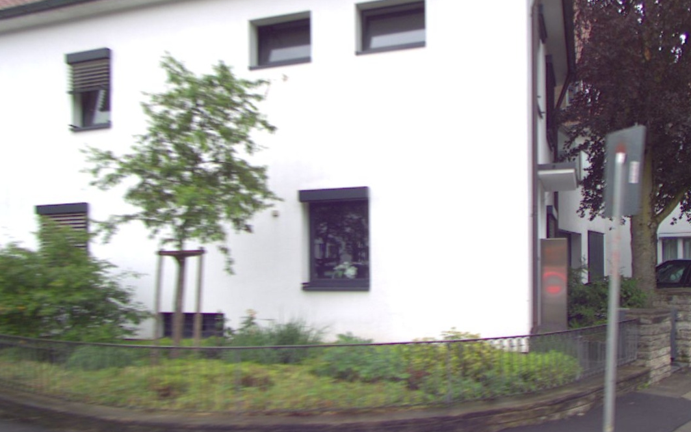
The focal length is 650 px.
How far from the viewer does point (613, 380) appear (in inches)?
308

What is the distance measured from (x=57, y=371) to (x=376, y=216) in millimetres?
5123

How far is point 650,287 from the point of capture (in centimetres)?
1428

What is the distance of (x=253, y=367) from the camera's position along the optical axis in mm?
7353

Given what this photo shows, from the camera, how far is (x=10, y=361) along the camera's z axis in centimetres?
859

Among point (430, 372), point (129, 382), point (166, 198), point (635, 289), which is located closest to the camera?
point (129, 382)

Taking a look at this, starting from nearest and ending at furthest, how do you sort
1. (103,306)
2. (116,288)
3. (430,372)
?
(430,372) < (103,306) < (116,288)

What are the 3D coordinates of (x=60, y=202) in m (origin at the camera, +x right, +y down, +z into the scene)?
(-5.50, -0.24, 12.59)

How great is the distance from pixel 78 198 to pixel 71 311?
3080mm

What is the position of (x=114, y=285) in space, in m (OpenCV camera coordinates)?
(-3.67, 1.07, 10.25)

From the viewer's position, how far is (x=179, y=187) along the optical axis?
8121 millimetres

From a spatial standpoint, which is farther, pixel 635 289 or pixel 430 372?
pixel 635 289

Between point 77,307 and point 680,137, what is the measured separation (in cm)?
1169

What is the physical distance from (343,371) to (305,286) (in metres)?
2.80

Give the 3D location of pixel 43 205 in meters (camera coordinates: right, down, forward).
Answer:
(-5.85, -0.17, 12.68)

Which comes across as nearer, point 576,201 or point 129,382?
point 129,382

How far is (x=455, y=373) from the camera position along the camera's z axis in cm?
761

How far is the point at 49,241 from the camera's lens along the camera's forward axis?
10.2m

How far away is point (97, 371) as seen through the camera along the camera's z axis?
7.47m

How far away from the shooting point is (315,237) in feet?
39.2

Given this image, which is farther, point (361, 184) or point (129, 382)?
point (361, 184)

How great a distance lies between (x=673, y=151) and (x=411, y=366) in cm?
918

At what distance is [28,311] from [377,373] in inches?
216
